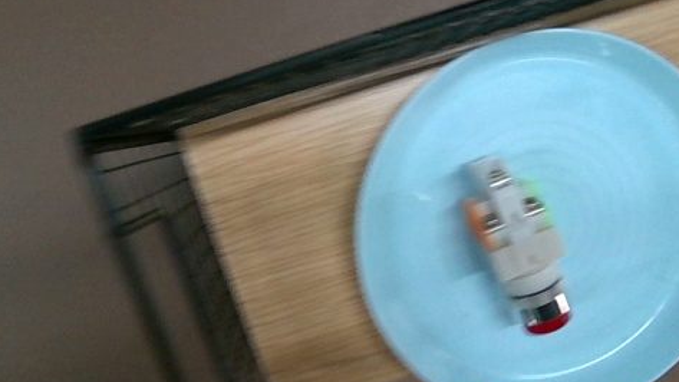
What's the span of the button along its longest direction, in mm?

87 millimeters.

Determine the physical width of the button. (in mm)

33 millimeters.

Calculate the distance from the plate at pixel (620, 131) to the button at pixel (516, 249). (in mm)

79 millimeters.

